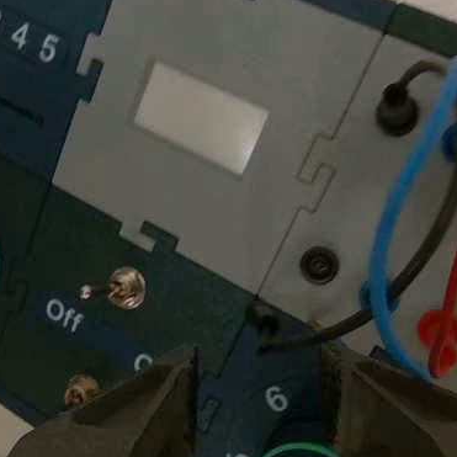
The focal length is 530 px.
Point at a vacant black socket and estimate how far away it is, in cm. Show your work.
Pixel: (319, 265)
Endpoints: (305, 250), (333, 278)
Apparent span = √((333 − 305)² + (278 − 250)²) = 40 px
Actual span ≈ 1.4 cm
Distance from the camera = focal length × actual span / apparent span = 530 × 1.4 / 40 = 18.6 cm
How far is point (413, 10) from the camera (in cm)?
16.7
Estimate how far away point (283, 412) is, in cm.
20.3
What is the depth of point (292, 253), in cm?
19.2
